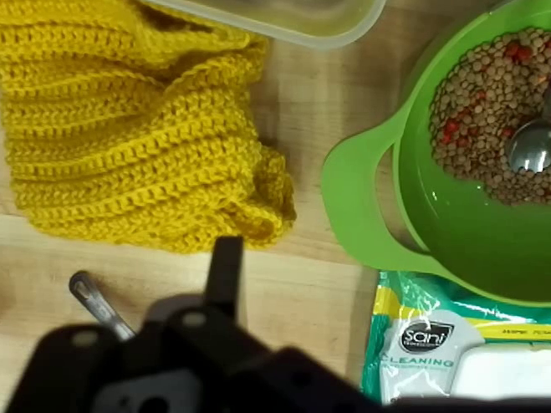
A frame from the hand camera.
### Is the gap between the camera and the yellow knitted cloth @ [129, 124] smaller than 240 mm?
No.

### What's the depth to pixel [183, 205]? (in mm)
353 mm, roughly.

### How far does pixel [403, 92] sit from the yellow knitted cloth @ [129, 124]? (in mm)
They're about 152 mm apart.

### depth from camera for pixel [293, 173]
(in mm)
Around 422 mm.

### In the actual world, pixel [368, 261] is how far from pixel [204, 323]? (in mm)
Roughly 244 mm in a straight line.

